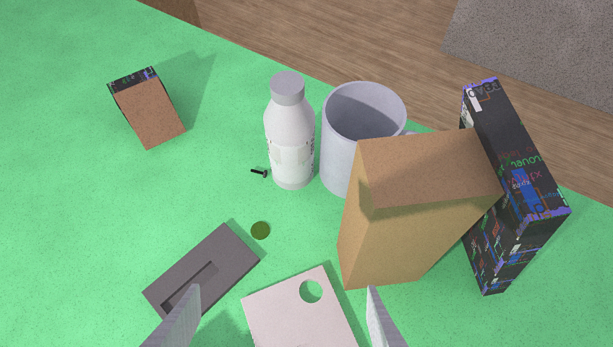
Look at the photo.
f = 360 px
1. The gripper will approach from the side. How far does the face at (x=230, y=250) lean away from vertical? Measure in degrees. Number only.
90
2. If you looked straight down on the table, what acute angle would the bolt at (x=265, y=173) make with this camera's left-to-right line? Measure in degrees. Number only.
17
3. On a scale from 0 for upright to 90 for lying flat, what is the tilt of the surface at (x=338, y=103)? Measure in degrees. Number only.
0
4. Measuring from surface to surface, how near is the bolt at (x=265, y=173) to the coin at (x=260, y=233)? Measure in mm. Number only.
54
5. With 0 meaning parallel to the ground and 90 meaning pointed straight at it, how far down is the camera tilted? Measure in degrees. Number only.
59
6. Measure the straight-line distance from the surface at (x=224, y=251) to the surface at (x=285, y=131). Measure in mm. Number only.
144
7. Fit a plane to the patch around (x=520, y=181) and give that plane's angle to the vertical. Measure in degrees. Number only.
72
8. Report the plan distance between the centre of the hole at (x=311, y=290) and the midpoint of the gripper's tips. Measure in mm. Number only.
53
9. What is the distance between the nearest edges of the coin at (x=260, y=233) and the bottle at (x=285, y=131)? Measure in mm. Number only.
47
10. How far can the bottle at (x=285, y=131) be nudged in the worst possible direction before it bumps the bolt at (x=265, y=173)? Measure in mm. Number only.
5
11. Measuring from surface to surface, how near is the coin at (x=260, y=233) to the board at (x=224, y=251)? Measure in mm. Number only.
12
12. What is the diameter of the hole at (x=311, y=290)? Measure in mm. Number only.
24
